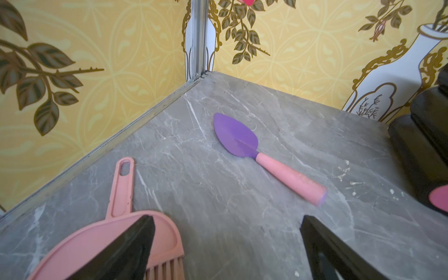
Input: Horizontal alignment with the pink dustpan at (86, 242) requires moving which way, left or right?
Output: left
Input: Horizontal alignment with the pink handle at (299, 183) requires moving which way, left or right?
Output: right
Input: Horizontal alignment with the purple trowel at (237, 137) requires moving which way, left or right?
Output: right
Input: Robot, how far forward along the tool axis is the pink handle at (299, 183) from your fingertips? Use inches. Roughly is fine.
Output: 4 inches
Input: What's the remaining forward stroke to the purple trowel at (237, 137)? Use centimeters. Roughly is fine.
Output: 20 centimeters
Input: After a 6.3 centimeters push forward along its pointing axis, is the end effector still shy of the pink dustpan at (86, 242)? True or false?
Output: false
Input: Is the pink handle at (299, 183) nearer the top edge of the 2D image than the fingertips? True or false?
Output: true
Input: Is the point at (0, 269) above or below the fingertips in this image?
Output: below
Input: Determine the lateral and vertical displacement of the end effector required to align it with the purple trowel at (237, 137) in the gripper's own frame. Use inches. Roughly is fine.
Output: 1 inch to the right, 2 inches down
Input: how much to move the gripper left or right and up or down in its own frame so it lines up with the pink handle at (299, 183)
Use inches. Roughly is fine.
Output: 4 inches right, then 2 inches down
